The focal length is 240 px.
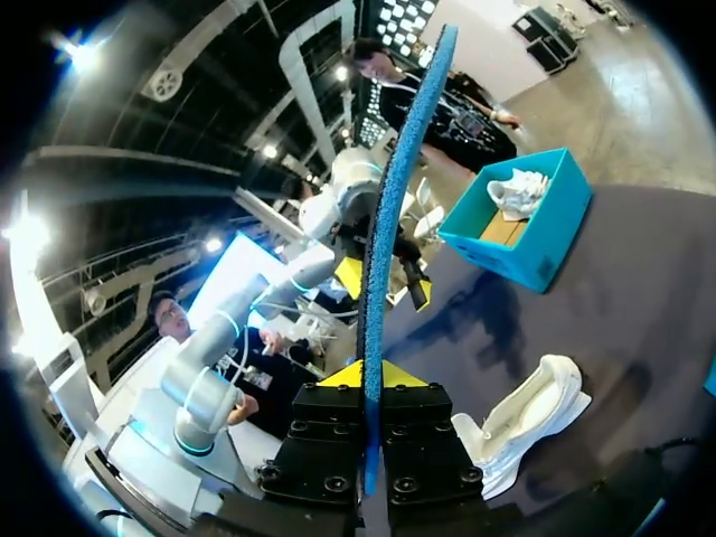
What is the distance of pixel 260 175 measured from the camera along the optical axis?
19.821 ft

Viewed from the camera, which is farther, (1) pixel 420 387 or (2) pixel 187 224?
(2) pixel 187 224

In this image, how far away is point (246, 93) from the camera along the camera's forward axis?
137.97 inches

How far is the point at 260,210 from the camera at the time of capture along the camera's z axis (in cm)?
584.7

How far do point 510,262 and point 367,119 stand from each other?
25.973 feet

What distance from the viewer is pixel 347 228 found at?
289 millimetres

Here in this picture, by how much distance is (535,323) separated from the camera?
1.230 feet

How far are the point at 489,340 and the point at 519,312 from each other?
91mm

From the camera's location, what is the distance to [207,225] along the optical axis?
5.40m

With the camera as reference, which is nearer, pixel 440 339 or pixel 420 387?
pixel 420 387

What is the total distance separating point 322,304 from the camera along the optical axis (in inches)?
143.86

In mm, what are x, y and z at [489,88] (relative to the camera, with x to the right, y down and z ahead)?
(2729, -4398, 3756)

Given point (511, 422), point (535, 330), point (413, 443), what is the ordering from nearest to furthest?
point (413, 443) < point (511, 422) < point (535, 330)

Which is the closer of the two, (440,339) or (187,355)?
(187,355)

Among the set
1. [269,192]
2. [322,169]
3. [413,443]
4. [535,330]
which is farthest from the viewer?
[322,169]

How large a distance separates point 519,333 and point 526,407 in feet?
0.58

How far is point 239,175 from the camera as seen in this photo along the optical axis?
5570 mm

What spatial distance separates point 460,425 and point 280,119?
7221mm

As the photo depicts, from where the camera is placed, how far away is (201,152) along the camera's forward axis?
3793mm

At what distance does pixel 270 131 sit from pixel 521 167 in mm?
6848

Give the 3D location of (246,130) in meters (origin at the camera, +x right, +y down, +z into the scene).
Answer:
(-3.237, -3.680, 4.520)

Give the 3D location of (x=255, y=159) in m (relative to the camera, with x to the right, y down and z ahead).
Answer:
(-3.403, -3.324, 5.578)

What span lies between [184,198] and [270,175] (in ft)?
9.45
